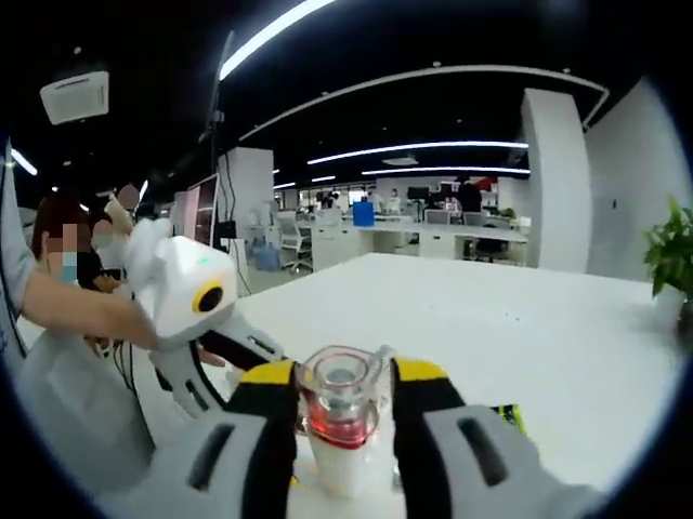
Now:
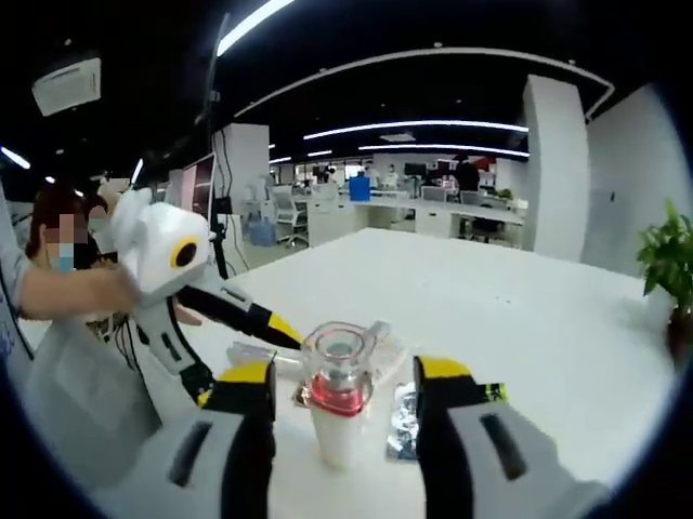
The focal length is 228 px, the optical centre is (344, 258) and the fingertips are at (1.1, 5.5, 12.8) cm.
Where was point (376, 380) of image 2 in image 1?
[381, 407]
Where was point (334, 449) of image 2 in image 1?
[336, 478]
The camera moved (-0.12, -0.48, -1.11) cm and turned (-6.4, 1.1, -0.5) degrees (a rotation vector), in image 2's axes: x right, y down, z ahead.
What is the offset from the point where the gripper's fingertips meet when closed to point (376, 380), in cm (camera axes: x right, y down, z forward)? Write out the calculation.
Match in image 1: (381, 407)
Lens distortion: too large to triangulate
Depth ≈ 24.5 cm
Right of the camera ≈ 3.8 cm
Down from the camera ≈ 14.7 cm
Offset = (right, down, depth) - fingertips = (3.8, 14.7, 24.5) - (1.1, 5.5, 12.8) = (2.7, 9.2, 11.7) cm
Between the fingers? no
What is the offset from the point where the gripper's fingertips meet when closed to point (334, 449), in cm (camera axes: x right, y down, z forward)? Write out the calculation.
Match in image 1: (336, 478)
Lens distortion: too large to triangulate
Depth ≈ 13.3 cm
Right of the camera ≈ -0.8 cm
Down from the camera ≈ 15.1 cm
Offset = (right, down, depth) - fingertips = (-0.8, 15.1, 13.3) - (1.1, 5.5, 12.8) = (-1.9, 9.6, 0.5) cm
Between the fingers? no
